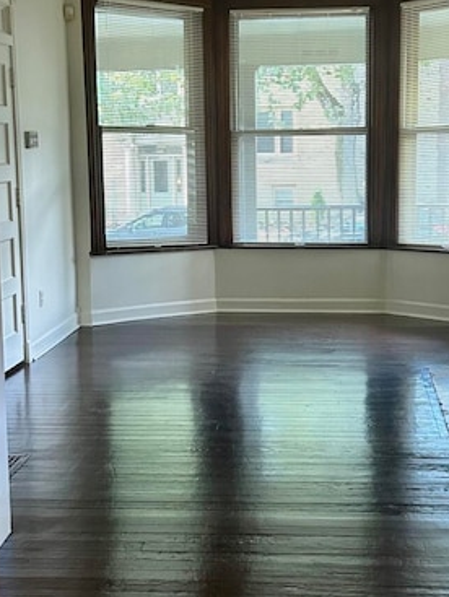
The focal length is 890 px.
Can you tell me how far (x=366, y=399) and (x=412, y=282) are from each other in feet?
8.11

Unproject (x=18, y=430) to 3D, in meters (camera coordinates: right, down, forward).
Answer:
(-1.01, 0.64, 4.42)

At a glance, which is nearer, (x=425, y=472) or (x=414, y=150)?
(x=425, y=472)

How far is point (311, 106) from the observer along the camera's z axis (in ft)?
23.1

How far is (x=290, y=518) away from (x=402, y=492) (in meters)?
0.50

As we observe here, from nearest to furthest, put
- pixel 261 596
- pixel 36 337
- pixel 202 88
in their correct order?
1. pixel 261 596
2. pixel 36 337
3. pixel 202 88

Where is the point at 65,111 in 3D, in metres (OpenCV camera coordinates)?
(-1.16, -1.37, 6.47)

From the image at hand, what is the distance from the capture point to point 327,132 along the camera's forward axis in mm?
7041

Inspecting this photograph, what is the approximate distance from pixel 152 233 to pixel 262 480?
3669 mm

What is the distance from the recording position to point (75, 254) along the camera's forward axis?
21.9ft

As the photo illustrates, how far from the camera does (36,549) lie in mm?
3101

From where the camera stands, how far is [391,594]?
8.91ft

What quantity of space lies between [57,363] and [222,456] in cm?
207

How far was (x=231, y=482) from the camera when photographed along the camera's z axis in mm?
3654

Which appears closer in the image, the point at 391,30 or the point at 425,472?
the point at 425,472

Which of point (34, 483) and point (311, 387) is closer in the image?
point (34, 483)

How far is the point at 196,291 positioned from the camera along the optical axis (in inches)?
288

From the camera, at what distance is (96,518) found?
10.9ft

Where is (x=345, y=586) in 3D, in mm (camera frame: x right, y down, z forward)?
(377, 891, 2775)

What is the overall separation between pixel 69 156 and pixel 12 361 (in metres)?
1.75

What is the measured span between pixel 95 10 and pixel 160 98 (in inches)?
32.5

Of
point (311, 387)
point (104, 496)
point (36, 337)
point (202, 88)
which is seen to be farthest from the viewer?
point (202, 88)

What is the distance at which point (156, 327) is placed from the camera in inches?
265
